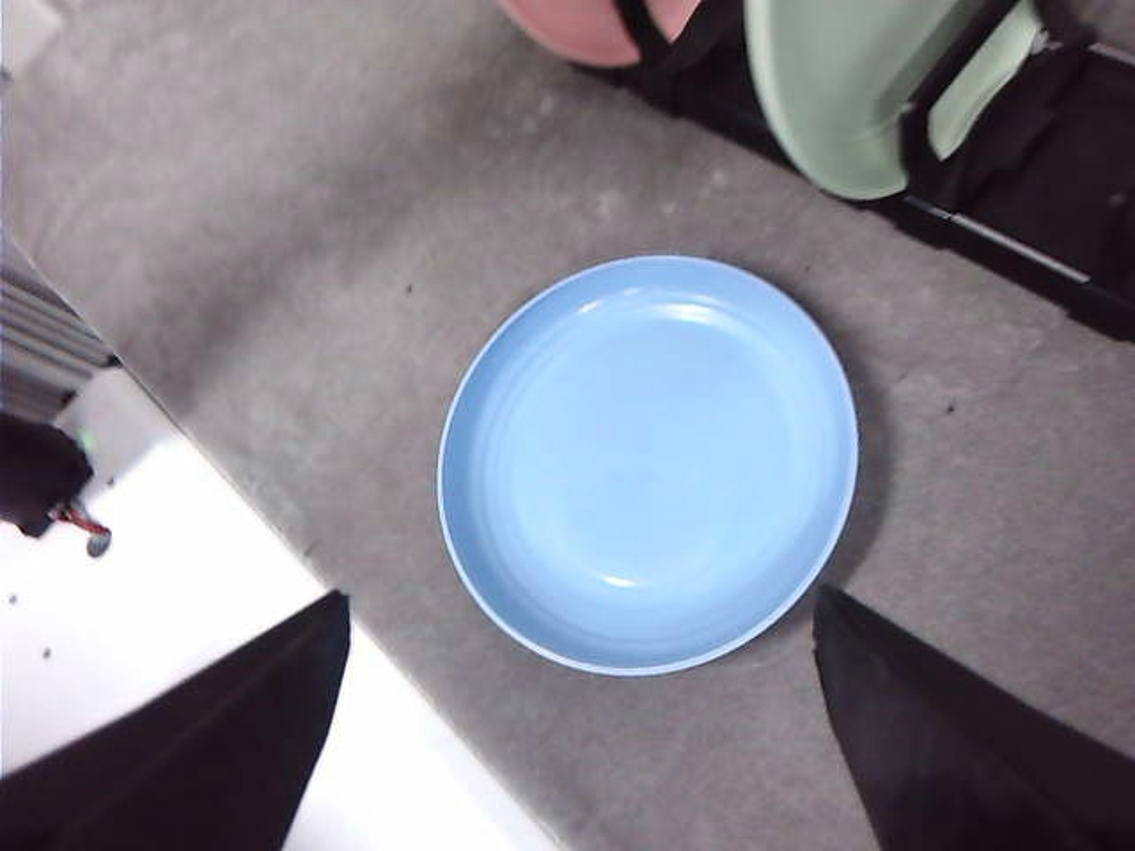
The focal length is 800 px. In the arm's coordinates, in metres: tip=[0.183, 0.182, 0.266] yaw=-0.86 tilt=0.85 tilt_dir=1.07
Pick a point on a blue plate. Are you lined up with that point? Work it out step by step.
Blue plate: pixel (651, 447)
Spot straight below the gripper: (797, 716)
Offset right in the image ≈ -0.055 m
Offset up in the image ≈ 0.121 m
Image right, in the arm's axes = (cos(yaw), sin(yaw)) = (cos(-0.86), sin(-0.86)) = (0.652, -0.758)
Image up, in the arm's axes = (-sin(yaw), cos(yaw)) = (0.758, 0.652)
Move = offset right × image right + offset up × image up = -0.055 × (0.652, -0.758) + 0.121 × (0.758, 0.652) = (0.056, 0.121) m
Goal = tip + move = (0.183, 0.182) + (0.056, 0.121) = (0.239, 0.303) m
Distance to move = √(0.056² + 0.121²) = 0.133 m
Lined up (within 0.02 m)? 0.133 ≥ 0.02, so no
